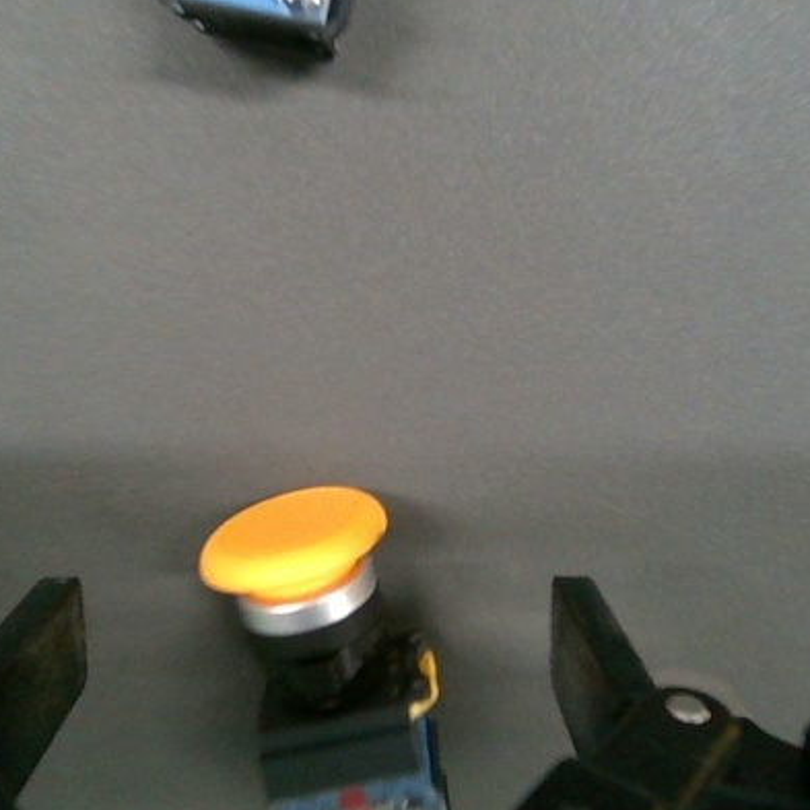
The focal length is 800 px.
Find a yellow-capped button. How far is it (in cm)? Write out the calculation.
Location: (287, 549)
Edges: (203, 577), (385, 517)
Size in pixels = √((385 - 203)² + (577 - 517)²) = 192 px
Physical size ≈ 4.1 cm
Distance from the camera = focal length × physical size / size in pixels = 800 × 4.1 / 192 = 17.1 cm
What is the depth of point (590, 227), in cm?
17.9
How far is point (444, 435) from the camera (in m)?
0.184
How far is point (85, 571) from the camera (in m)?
0.189
